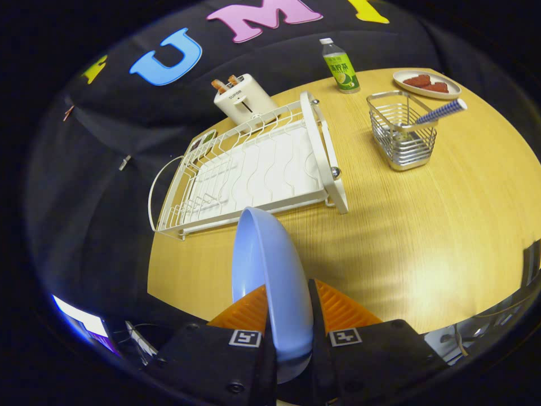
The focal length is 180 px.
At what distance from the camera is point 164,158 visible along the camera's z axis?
908 mm

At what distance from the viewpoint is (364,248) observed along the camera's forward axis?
0.200m

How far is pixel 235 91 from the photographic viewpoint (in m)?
0.364

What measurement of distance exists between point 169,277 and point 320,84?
2.596ft

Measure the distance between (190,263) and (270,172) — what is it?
285 mm

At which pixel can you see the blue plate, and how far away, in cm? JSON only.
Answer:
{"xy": [268, 270], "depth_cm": 9.3}

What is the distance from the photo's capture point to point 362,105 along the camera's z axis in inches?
13.18

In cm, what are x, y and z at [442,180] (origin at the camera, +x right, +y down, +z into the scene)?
(23.4, -4.0, 17.1)

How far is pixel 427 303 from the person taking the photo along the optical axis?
0.118 m

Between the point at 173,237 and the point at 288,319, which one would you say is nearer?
the point at 288,319

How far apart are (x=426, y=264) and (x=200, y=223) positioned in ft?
1.154

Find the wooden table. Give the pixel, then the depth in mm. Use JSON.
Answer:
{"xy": [437, 226], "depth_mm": 155}

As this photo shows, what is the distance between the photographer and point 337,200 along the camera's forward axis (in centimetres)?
20.2

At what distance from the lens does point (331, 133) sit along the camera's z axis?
13.16 inches

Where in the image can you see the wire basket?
(402, 138)

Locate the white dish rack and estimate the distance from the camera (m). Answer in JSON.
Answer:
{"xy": [251, 169], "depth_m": 0.386}

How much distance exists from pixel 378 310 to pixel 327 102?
51.9 cm

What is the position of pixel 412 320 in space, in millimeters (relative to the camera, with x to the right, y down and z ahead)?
(153, 153, 117)

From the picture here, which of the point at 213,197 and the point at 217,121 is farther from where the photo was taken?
the point at 217,121

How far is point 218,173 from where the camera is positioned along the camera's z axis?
45.2 cm

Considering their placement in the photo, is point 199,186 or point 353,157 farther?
point 199,186

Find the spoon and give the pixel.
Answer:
(440, 112)
